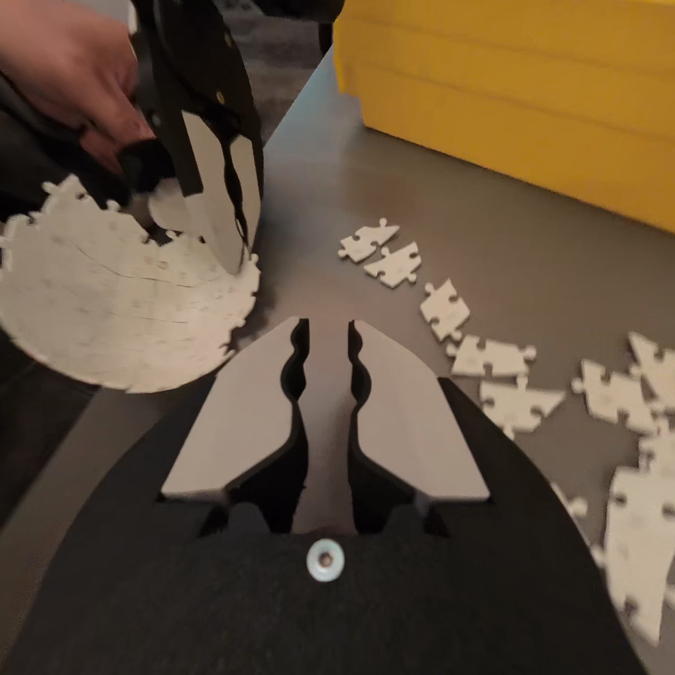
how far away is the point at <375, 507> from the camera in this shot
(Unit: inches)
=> 2.9
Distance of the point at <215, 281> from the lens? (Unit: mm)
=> 225
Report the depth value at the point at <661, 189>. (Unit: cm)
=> 18.3
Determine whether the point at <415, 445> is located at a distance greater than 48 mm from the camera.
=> Yes.
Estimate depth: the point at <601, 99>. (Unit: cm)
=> 16.7
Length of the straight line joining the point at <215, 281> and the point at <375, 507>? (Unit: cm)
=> 19.9
